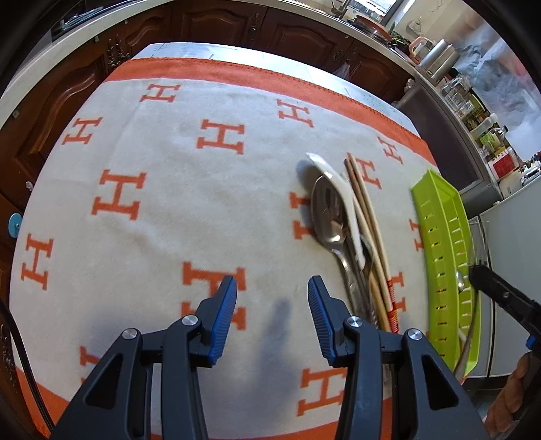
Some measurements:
What's the camera's distance to the spot at (252, 228)?
0.165 m.
Check whether the distance from the camera to the spot at (386, 138) is below 0.1 m. Return a boolean.
False
What distance separates the spot at (98, 291) from the camera?
0.110 m.
